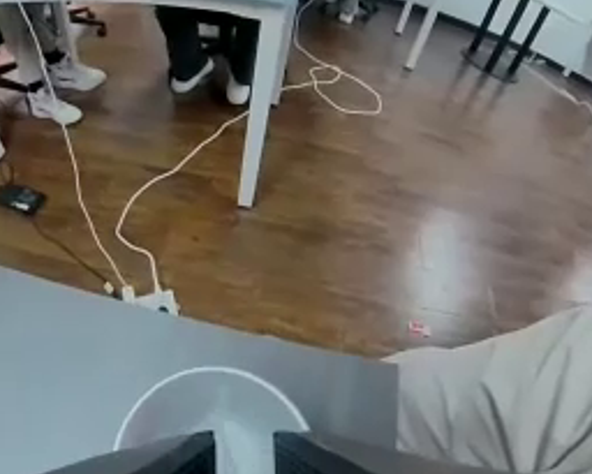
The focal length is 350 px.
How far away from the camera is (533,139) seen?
2.13 m

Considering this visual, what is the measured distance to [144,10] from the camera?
2060 mm

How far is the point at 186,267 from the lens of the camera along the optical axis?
3.324ft

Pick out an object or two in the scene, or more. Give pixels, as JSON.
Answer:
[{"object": "cup", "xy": [158, 408]}]

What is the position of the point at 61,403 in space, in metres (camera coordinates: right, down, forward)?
(-0.131, 0.094, 0.156)

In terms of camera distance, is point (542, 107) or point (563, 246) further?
point (542, 107)

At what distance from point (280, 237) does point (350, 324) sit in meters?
0.37

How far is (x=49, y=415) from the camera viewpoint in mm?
151

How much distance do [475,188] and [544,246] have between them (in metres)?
0.43

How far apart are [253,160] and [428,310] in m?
0.76

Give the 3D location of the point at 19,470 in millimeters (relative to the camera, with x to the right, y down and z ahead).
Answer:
(-145, 126, 127)

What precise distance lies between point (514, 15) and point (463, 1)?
92.3 cm

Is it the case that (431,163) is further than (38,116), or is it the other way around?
(431,163)

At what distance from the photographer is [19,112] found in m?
1.25

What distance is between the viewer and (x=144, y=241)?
1.03 meters

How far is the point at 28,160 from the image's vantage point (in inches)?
43.74

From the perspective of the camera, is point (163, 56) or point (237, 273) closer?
point (237, 273)

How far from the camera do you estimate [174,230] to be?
3.545 feet
